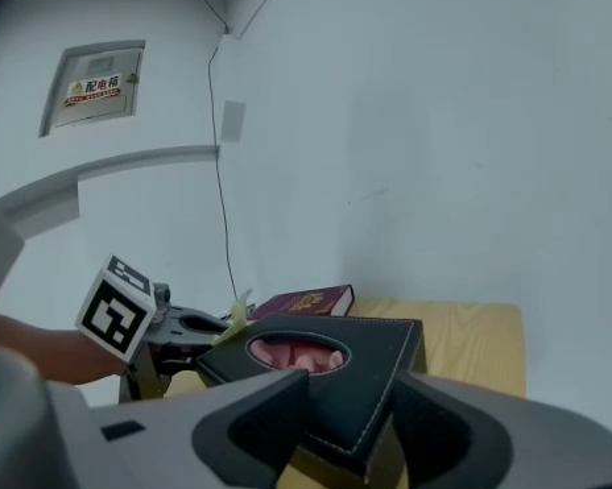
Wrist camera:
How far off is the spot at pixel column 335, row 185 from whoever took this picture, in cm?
I'd say 56.8 cm.

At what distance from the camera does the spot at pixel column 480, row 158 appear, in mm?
That's 273 mm.

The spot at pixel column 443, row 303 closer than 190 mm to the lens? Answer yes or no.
No

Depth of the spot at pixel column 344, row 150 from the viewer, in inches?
20.6 in or so.

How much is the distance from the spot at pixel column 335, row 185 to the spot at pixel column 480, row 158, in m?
About 0.372 m.

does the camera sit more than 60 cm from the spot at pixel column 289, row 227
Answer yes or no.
Yes

